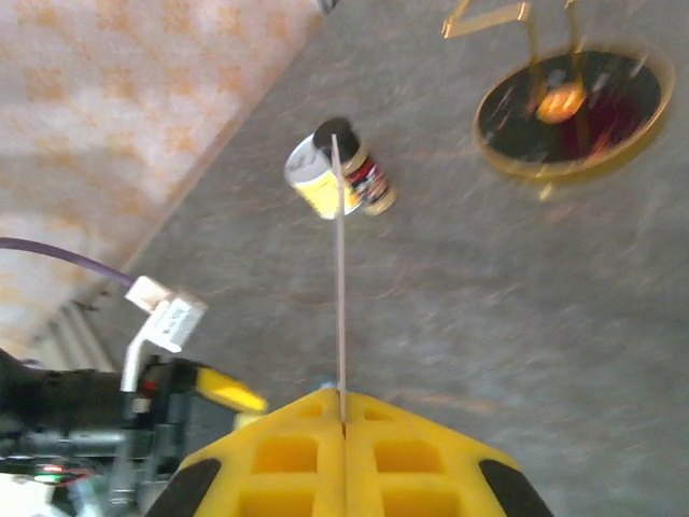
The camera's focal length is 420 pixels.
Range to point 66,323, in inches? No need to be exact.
It's roughly 26 in from the lens.

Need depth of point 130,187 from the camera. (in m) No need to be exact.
Approximately 0.70 m.

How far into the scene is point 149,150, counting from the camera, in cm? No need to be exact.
Estimated at 70 cm.

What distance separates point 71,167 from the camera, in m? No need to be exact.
0.64 m, roughly.

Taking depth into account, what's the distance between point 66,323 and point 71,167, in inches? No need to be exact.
Roughly 10 in in a straight line.

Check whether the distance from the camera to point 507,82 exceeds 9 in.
Yep

